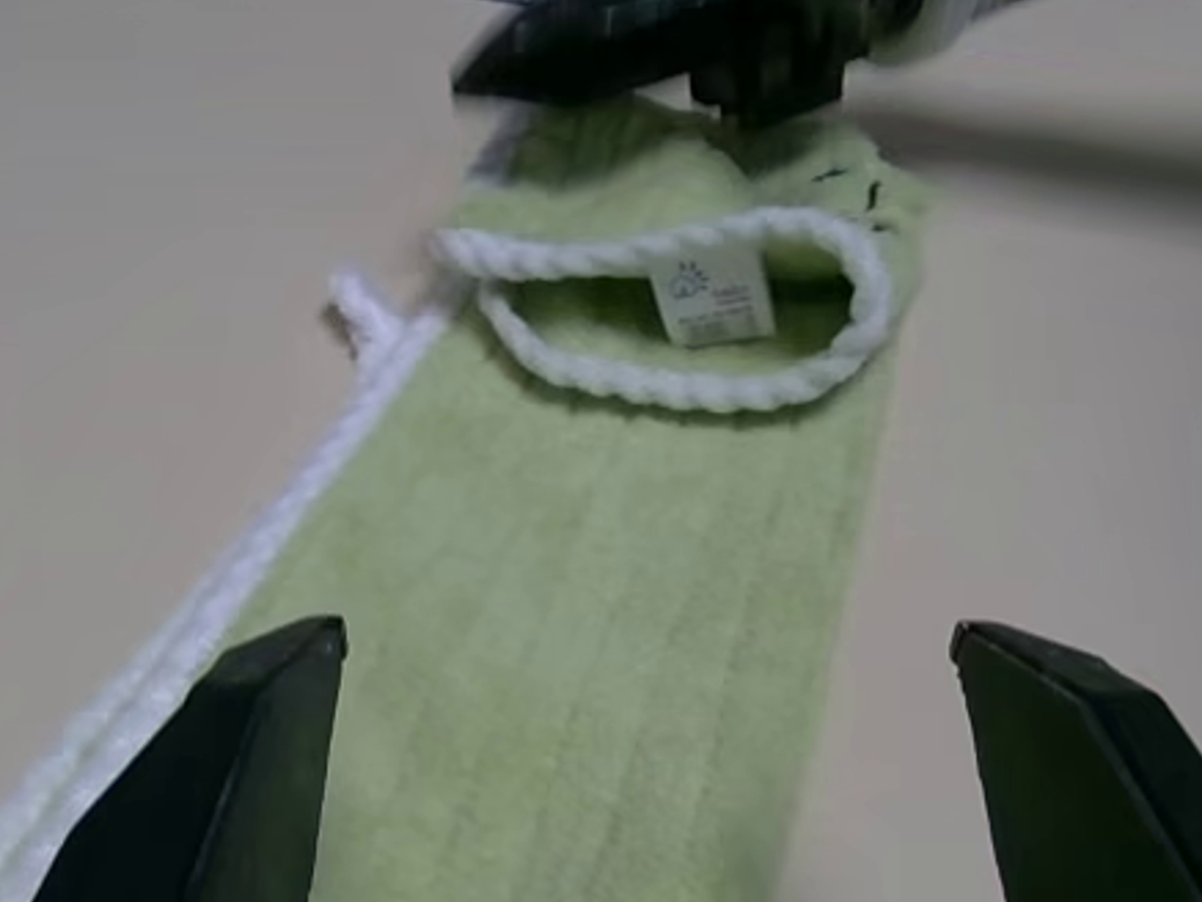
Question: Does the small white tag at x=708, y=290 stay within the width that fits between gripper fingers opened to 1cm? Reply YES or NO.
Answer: NO.

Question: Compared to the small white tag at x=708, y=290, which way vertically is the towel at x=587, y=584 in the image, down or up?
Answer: down

